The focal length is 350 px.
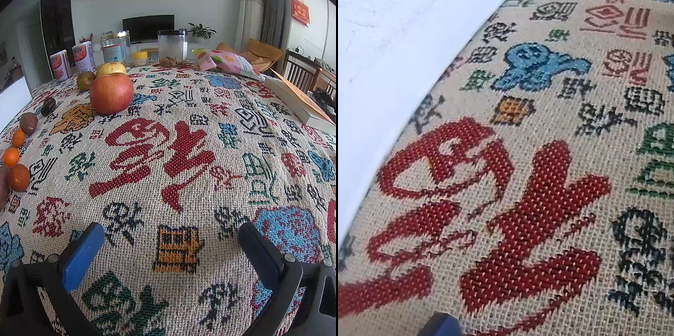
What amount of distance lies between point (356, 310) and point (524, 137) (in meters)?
0.109

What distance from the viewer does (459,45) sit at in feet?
0.789

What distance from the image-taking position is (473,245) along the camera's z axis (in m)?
0.133

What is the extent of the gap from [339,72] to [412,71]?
2.30 inches

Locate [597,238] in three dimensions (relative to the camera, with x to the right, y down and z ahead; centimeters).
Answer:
(3.3, 2.6, 12.2)

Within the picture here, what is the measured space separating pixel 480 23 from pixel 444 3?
0.186 ft

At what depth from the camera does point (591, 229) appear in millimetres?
125

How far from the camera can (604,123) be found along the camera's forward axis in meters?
0.162

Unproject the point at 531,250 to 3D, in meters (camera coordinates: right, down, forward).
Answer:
(0.009, 0.030, 0.126)

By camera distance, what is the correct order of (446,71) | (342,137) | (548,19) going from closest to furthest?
(342,137), (446,71), (548,19)

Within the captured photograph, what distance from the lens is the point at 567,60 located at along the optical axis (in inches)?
8.17

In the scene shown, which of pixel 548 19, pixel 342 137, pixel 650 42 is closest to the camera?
pixel 342 137

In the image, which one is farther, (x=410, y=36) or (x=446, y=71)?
(x=446, y=71)

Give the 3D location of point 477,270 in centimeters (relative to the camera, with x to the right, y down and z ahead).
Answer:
(-1.2, 3.7, 12.6)

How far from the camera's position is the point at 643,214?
0.124 metres

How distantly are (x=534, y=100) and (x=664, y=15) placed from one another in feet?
0.475

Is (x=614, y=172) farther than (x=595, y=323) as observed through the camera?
Yes

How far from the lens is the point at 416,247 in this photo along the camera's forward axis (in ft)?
0.458

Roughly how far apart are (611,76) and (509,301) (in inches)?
5.35

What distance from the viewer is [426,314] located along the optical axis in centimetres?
11.9

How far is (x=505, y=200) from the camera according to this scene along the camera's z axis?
0.144m

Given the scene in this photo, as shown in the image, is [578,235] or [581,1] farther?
[581,1]

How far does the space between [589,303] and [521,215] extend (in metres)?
0.045
